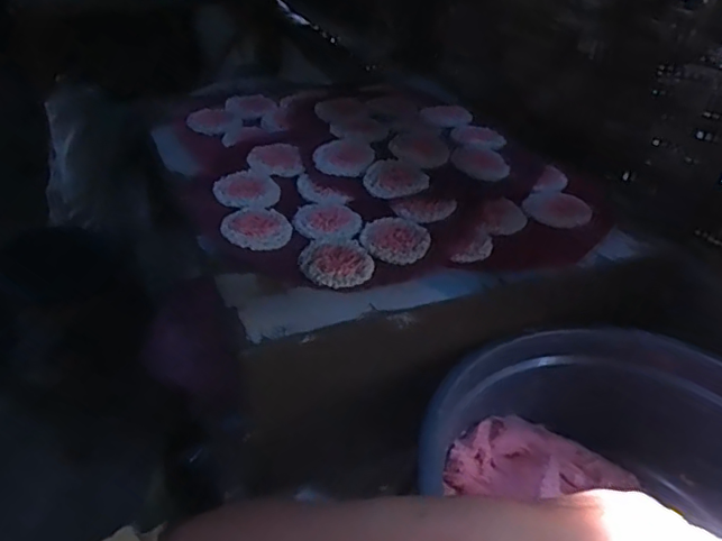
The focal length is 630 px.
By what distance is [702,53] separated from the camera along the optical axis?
0.893 meters

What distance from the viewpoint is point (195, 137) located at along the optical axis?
0.907 m

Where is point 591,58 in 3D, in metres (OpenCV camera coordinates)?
(0.373, -0.345, 1.054)

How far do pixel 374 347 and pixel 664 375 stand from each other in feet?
1.177

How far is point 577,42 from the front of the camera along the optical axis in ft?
3.510

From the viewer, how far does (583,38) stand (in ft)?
3.472

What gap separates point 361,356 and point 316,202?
0.763 feet

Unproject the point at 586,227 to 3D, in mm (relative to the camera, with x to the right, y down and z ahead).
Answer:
(276, -53, 795)

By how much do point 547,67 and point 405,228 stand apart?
0.593 meters

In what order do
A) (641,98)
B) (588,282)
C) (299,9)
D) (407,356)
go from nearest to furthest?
(407,356), (588,282), (641,98), (299,9)

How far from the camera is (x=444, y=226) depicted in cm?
74.9

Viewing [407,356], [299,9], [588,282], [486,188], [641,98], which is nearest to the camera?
[407,356]

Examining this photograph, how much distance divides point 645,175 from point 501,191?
0.333 metres

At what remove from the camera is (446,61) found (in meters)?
1.468

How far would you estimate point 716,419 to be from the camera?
749mm

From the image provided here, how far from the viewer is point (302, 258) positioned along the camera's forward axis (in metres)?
0.683

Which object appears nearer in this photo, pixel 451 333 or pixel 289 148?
pixel 451 333

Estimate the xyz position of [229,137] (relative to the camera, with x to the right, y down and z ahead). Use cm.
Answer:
(-19.3, -19.6, 91.1)

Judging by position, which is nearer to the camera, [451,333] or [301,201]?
[451,333]

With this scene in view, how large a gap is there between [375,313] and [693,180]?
59.8cm

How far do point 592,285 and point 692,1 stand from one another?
0.437 metres

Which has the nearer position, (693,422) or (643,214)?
(693,422)

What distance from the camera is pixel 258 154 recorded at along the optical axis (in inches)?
33.55
